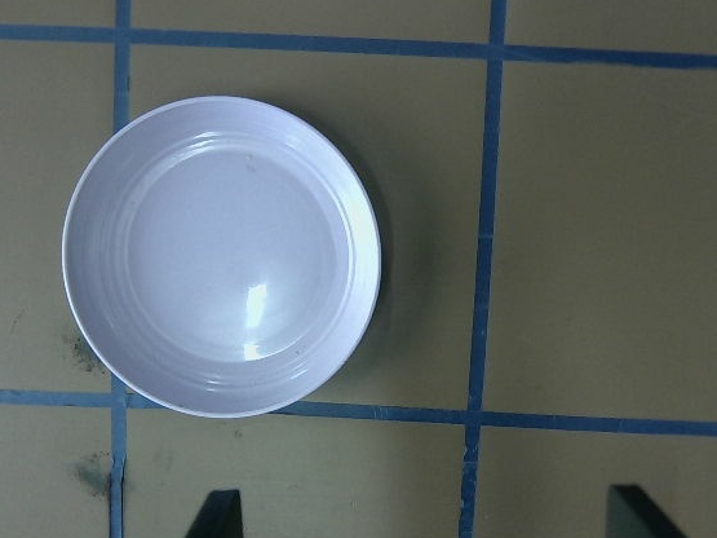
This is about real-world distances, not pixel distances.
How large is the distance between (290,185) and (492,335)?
0.168m

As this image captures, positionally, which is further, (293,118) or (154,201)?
(154,201)

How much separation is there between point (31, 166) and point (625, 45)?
39.9 centimetres

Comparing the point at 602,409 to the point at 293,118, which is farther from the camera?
the point at 602,409

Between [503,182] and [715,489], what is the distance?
255 millimetres

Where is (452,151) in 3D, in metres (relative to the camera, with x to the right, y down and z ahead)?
(0.062, -0.077, 0.392)

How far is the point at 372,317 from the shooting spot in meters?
0.401

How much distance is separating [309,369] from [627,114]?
265mm

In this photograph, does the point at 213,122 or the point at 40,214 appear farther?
the point at 40,214

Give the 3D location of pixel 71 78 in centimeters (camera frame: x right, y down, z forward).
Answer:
(-18.9, -12.6, 40.2)

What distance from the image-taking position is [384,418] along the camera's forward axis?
405 mm

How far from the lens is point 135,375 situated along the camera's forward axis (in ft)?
1.274

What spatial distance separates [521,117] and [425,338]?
158 mm

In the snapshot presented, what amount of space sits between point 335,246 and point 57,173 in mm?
192

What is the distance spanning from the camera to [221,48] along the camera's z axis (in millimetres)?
396

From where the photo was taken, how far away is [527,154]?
390 mm

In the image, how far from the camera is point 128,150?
382 millimetres

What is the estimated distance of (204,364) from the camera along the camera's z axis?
1.322 feet

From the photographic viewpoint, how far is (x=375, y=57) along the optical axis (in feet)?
1.283

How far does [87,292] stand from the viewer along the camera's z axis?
389mm

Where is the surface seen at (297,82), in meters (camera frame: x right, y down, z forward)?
(-0.040, -0.122, 0.394)
